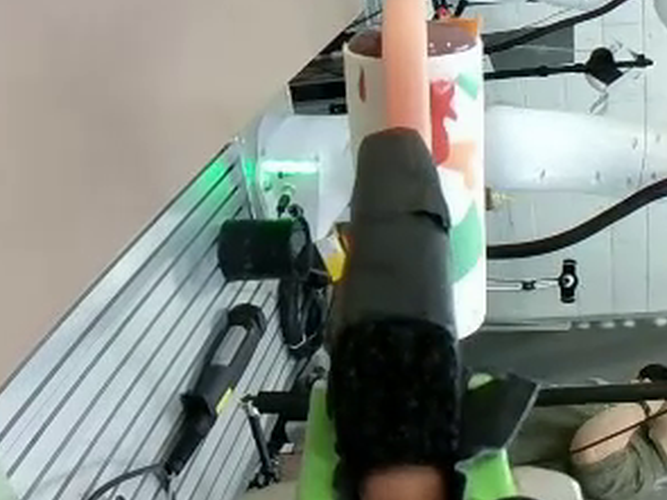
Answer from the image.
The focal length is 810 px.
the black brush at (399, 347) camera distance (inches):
4.9
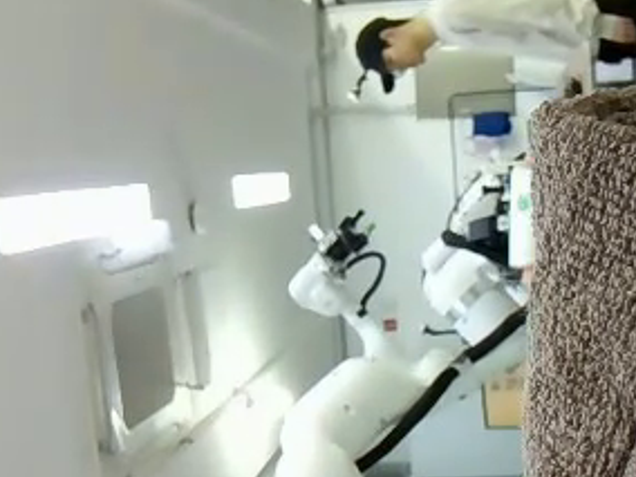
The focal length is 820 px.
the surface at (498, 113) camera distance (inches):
237.4
